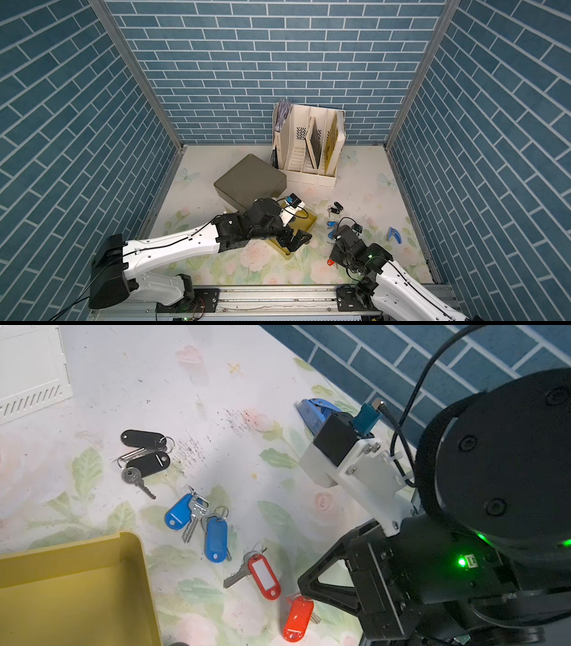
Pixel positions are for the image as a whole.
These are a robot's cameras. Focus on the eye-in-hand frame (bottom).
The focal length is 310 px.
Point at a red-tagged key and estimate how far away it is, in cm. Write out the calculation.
Pixel: (298, 619)
Endpoints: (292, 642), (306, 598)
Apparent span = √((306 − 292)² + (642 − 598)²) = 46 px
True span ≈ 4.3 cm
Distance = focal length × true span ÷ apparent span = 310 × 4.3 ÷ 46 = 29.0 cm
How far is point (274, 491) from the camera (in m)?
0.380
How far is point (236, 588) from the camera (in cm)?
31.4
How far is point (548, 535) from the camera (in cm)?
10.0
